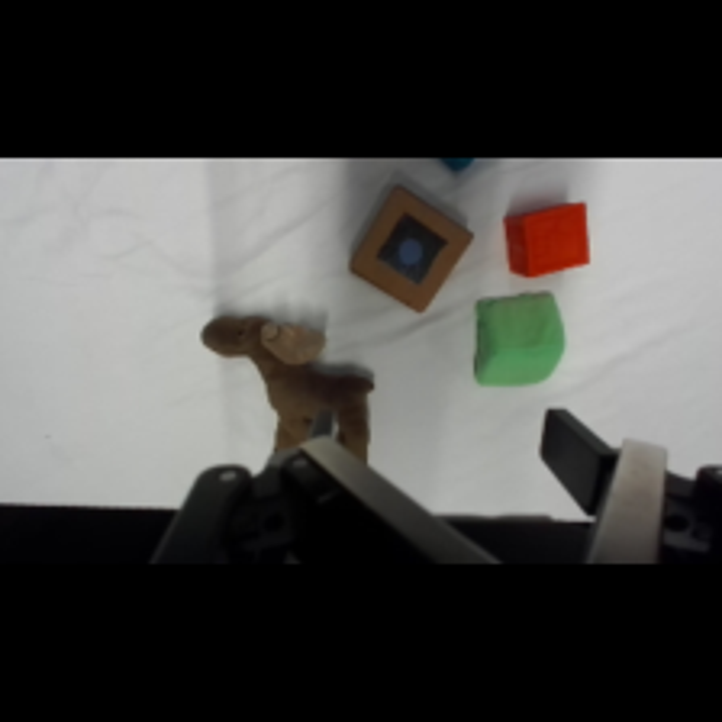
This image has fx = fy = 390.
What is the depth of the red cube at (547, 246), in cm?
35.3
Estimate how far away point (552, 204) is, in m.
0.396
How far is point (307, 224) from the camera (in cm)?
40.4
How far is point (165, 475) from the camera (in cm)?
50.5
